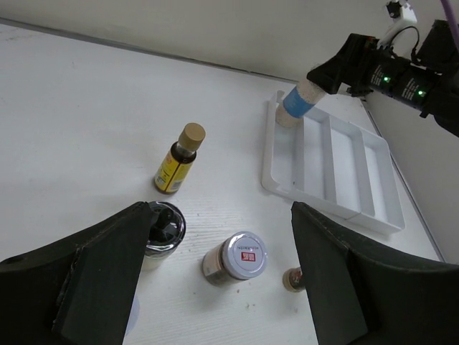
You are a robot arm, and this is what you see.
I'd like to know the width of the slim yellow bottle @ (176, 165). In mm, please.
35

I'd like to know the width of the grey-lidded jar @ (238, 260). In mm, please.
54

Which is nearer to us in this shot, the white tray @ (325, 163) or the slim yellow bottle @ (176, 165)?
slim yellow bottle

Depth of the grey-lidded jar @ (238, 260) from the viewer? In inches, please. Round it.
14

